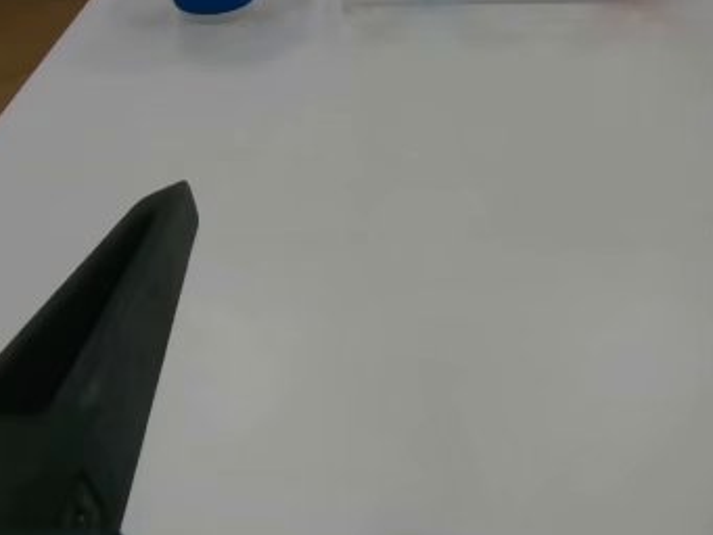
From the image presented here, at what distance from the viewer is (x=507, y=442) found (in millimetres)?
246

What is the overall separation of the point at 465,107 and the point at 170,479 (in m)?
0.26

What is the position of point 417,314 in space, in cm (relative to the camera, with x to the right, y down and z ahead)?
(2.6, 2.0, 28.9)

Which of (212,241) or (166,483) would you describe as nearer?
(166,483)

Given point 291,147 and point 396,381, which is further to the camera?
point 291,147

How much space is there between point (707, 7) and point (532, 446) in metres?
0.39

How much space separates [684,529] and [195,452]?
0.561 feet

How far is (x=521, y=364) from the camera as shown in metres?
0.27

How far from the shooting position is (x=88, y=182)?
36.3cm

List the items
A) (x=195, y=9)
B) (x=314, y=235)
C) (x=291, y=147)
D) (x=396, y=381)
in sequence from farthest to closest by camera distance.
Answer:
1. (x=195, y=9)
2. (x=291, y=147)
3. (x=314, y=235)
4. (x=396, y=381)

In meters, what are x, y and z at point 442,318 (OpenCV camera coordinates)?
(0.037, 0.021, 0.286)

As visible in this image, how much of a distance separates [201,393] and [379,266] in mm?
95

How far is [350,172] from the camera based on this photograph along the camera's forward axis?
1.174ft

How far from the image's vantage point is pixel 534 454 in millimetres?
241

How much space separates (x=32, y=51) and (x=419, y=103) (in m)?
1.93

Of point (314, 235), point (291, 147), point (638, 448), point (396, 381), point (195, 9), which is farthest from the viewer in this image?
point (195, 9)

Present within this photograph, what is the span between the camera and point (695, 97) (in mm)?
389

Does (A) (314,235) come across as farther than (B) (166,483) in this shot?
Yes

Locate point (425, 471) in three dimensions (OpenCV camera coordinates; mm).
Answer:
(25, 72, 241)

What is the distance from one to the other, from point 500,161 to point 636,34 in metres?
0.18

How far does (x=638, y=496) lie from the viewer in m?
0.23

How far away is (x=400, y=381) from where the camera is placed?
0.27m

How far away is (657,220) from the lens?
12.52 inches
